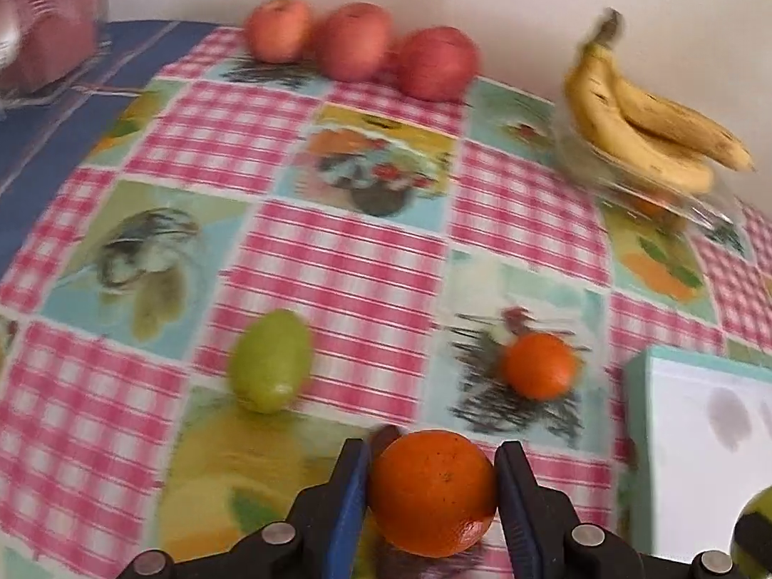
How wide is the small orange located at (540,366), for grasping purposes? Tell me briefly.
Looks like 4.0 cm.
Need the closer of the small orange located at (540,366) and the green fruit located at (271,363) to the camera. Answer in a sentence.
That would be the green fruit.
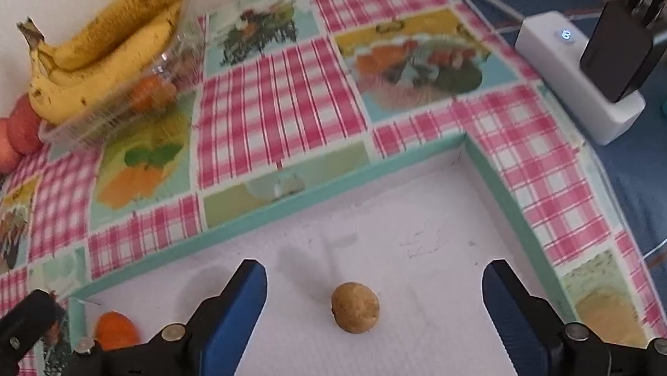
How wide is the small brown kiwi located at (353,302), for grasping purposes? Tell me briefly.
Looks like 2.3 cm.
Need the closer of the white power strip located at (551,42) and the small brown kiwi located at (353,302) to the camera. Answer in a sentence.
That would be the small brown kiwi.
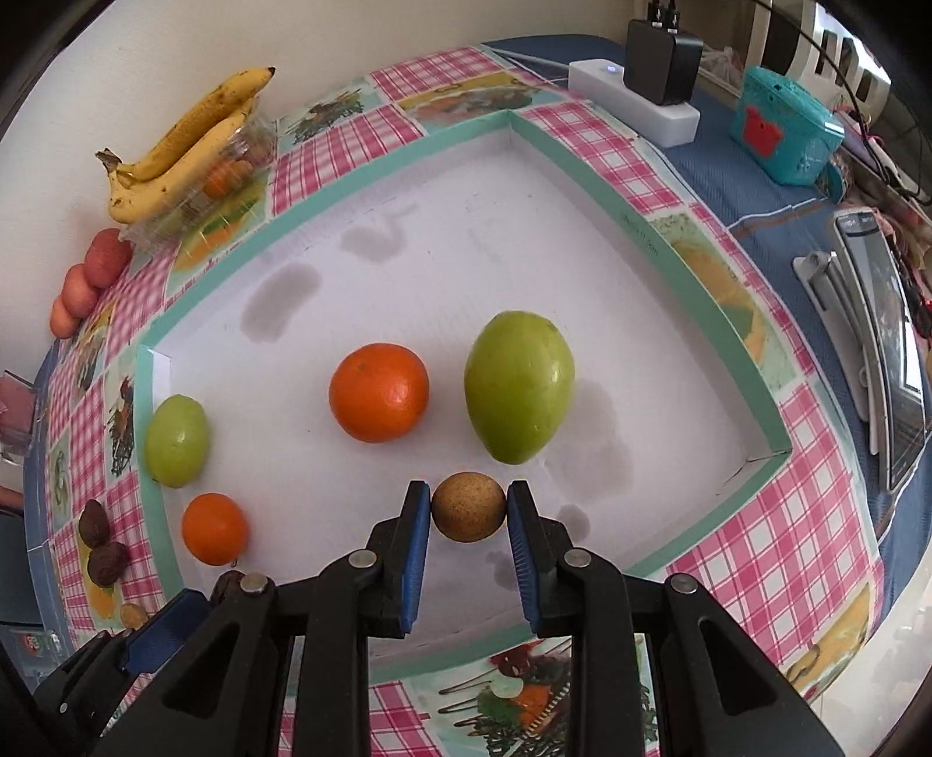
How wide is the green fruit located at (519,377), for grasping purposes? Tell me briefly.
Looks like 3.7 cm.
